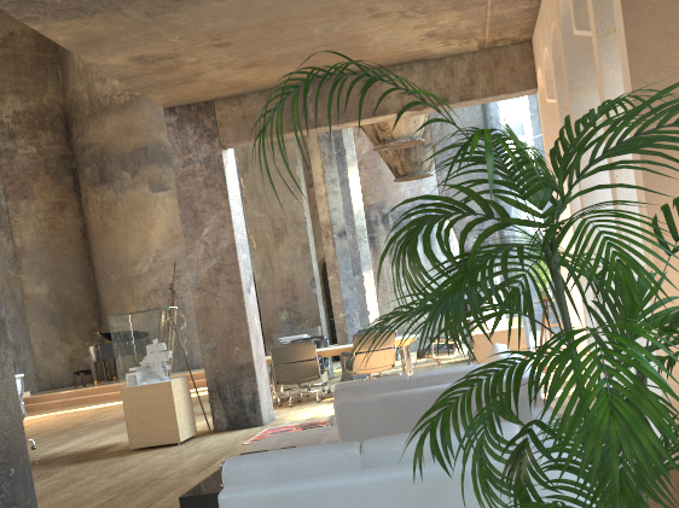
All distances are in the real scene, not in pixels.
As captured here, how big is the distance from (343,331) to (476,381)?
628 inches

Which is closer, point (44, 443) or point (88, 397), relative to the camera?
point (44, 443)

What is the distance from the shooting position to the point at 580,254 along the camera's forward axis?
2434mm

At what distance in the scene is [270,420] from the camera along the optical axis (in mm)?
12820

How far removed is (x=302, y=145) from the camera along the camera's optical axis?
88.5 feet

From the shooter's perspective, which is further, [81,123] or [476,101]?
[81,123]

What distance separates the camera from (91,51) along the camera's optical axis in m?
9.85

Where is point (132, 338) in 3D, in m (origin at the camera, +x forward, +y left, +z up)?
(39.38, 7.73, -3.15)

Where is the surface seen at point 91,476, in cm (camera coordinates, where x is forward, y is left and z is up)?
(995, 238, -212)

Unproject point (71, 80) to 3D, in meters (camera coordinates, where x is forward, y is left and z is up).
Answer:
(27.73, 6.82, 4.37)

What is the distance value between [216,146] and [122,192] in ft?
48.2

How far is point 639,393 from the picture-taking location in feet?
7.30

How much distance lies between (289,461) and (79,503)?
4958mm

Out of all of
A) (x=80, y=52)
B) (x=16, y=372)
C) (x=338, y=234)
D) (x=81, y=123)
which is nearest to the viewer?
(x=80, y=52)

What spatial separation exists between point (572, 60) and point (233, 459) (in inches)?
252

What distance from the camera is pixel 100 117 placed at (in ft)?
88.7

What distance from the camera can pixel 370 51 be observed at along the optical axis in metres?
11.5

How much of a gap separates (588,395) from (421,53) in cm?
1007

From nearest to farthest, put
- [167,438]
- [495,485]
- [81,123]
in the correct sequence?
[495,485] < [167,438] < [81,123]

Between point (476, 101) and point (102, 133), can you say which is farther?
point (102, 133)

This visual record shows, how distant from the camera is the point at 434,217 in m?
2.92

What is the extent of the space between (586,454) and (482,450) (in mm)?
645

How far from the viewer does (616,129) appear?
2.61 meters
